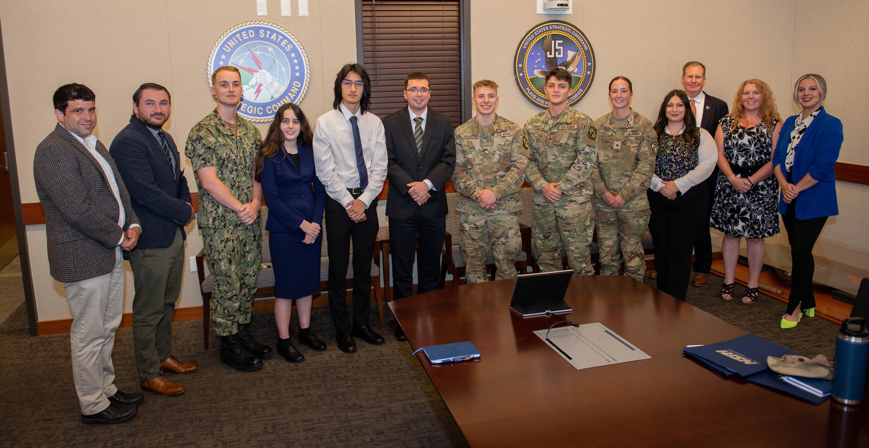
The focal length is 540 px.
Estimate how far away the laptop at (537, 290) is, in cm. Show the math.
Opposite edges: (510, 308), (572, 270)
Actual span ≈ 30.0 cm
Span in pixels = √((572 - 510)² + (308 - 270)²) = 73 px
Depth = focal length × actual span / span in pixels = 540 × 30.0 / 73 = 221.9 cm
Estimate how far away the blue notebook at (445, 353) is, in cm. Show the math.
Opposite edges: (418, 350), (480, 356)
Actual span ≈ 21.0 cm
Span in pixels = √((480 - 418)² + (356 - 350)²) = 62 px
Depth = focal length × actual span / span in pixels = 540 × 21.0 / 62 = 182.9 cm
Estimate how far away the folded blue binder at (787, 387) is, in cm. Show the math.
Opposite edges: (745, 378), (830, 393)
Actual span ≈ 24.6 cm
Span in pixels = √((830 - 745)² + (393 - 378)²) = 86 px
Depth = focal length × actual span / span in pixels = 540 × 24.6 / 86 = 154.5 cm
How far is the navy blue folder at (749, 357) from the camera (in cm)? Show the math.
Opposite edges: (683, 350), (800, 354)
Actual span ≈ 37.7 cm
Span in pixels = √((800 - 683)² + (354 - 350)²) = 117 px
Depth = focal length × actual span / span in pixels = 540 × 37.7 / 117 = 174.0 cm
